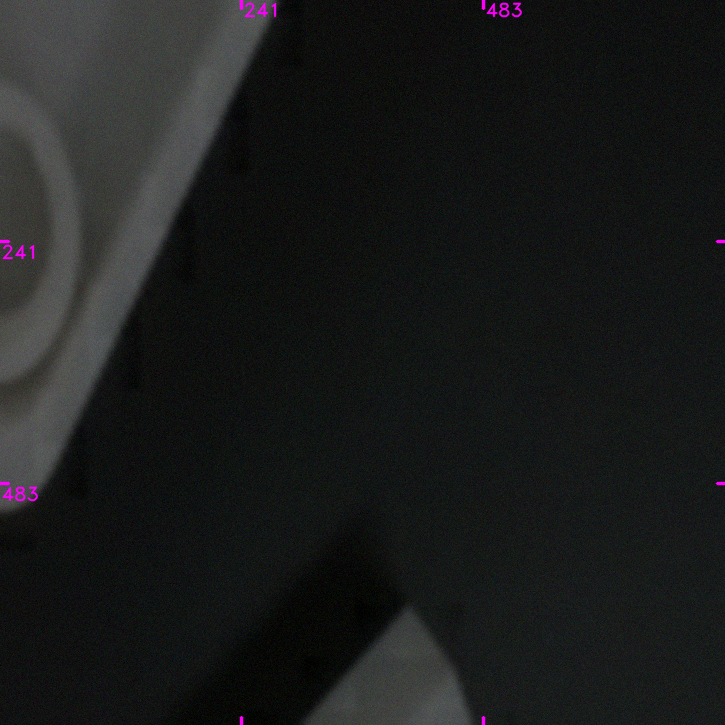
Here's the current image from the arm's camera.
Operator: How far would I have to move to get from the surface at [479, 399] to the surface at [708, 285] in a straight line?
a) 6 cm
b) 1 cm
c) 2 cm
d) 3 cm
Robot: a
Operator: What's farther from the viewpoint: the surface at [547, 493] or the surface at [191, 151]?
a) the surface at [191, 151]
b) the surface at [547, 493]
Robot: b
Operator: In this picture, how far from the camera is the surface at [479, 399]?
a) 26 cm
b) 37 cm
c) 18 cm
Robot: a
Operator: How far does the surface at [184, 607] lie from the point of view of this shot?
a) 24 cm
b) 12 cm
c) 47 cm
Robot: a
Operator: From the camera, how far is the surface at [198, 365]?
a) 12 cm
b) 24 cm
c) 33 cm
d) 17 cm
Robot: b
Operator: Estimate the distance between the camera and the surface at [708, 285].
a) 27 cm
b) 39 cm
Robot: a
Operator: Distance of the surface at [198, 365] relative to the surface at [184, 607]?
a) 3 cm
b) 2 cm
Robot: a
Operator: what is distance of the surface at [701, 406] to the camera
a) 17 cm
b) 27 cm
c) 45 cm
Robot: b
